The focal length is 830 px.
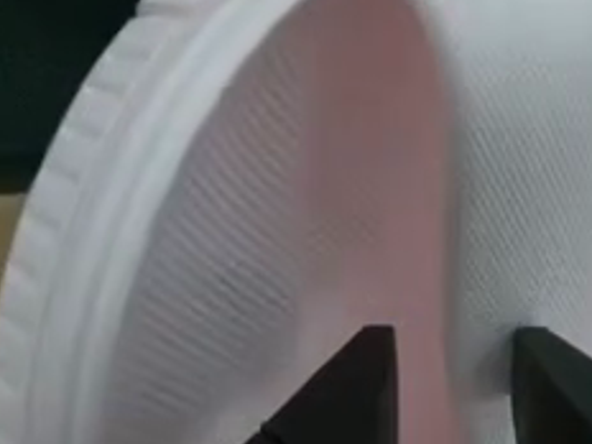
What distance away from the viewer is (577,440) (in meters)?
0.08

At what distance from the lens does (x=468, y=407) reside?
0.11 meters

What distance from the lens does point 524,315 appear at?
0.11 m

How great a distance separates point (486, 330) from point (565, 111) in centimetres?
3.1

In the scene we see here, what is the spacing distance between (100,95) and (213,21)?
1.5cm

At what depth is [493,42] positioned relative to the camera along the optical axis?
0.10 m

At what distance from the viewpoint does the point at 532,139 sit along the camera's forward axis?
10.6cm

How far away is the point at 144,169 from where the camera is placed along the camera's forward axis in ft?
0.30

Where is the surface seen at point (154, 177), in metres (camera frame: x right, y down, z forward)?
(-0.015, -0.005, 0.092)

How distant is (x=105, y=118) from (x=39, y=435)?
0.118ft

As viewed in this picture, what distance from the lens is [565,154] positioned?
11.0cm

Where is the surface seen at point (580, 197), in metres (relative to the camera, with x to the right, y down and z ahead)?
(0.040, -0.003, 0.113)

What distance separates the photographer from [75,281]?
9.3 centimetres

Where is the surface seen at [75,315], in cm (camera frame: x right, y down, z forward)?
(-2.4, 1.0, 9.3)

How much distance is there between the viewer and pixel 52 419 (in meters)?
0.10
